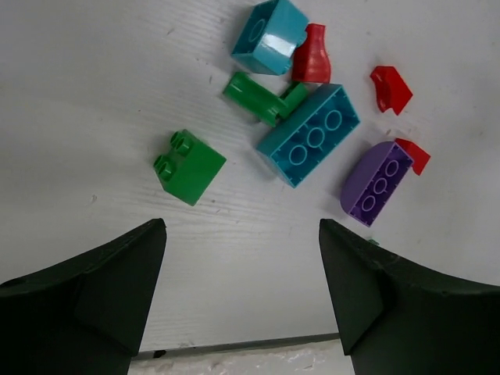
Looking at the small teal brick at pixel (315, 129), how wide is it?
A. 37.0 cm
B. 7.7 cm
C. 3.5 cm
D. 16.9 cm

C. 3.5 cm

Figure out the length of the small teal brick at pixel (315, 129).
A. 6.2 cm
B. 2.8 cm
C. 13.7 cm

A. 6.2 cm

How far from the green brick at pixel (186, 169) is the small teal brick at pixel (315, 129)?
A. 50.8 cm
B. 28.3 cm
C. 8.8 cm
D. 15.8 cm

C. 8.8 cm

